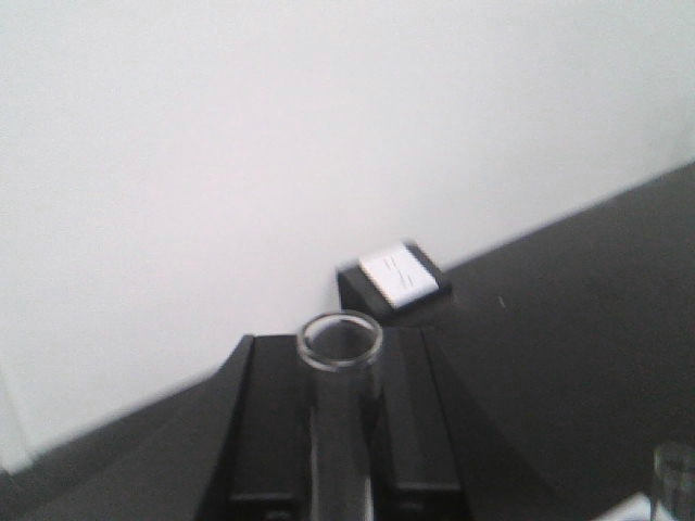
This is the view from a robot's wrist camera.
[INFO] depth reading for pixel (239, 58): 64.3cm
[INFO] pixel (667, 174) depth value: 126.9cm
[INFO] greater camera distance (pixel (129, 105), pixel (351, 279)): Pixel (351, 279)
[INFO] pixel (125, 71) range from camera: 57.6cm
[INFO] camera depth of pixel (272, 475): 8.0cm
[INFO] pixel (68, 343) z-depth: 59.5cm
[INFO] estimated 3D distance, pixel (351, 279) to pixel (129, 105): 36.4cm
